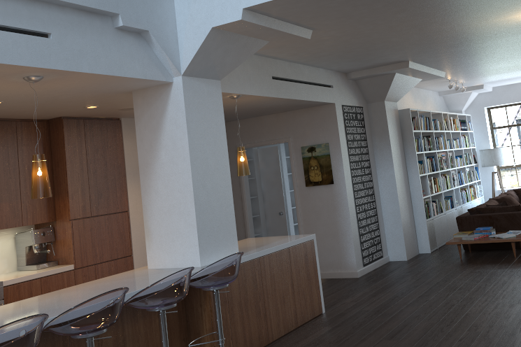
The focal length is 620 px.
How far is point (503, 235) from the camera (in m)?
9.143
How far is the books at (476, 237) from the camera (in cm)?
936.7
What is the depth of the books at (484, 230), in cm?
969.0
